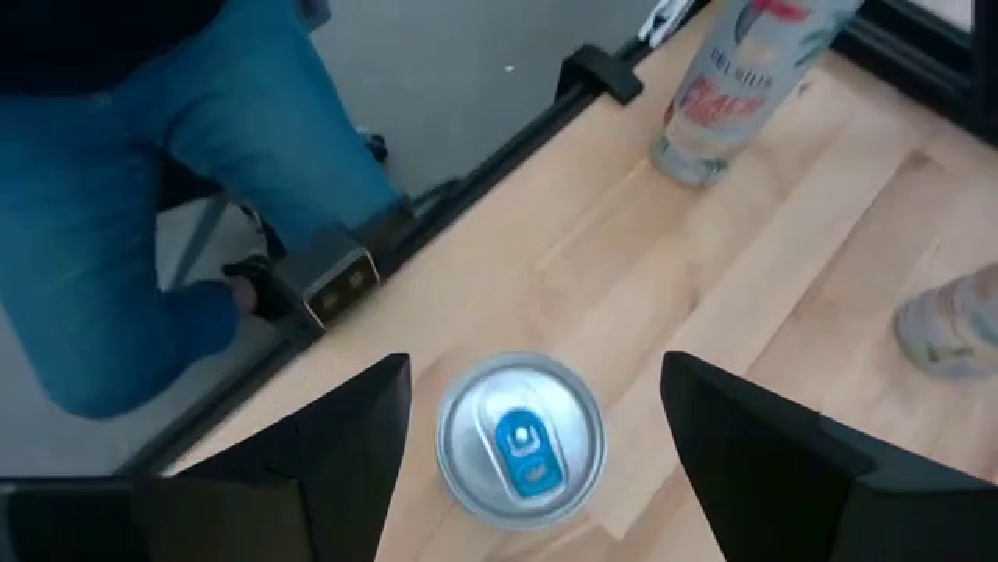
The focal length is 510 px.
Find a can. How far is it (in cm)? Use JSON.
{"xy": [521, 431], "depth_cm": 14.9}
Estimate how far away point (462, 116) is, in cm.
135.6
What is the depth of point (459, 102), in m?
1.377
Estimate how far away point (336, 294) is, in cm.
26.6
